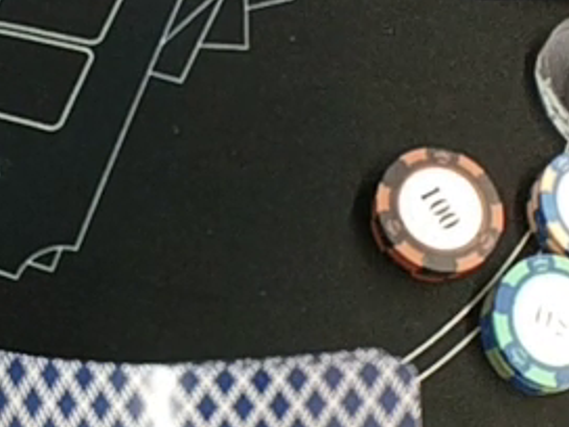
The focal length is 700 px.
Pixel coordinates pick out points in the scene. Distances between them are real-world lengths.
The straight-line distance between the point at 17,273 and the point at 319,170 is 97 millimetres.
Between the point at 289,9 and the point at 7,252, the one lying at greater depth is the point at 289,9.
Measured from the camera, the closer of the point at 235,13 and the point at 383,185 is the point at 383,185.
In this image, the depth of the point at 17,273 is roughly 196 millimetres.
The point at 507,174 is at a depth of 225 millimetres.
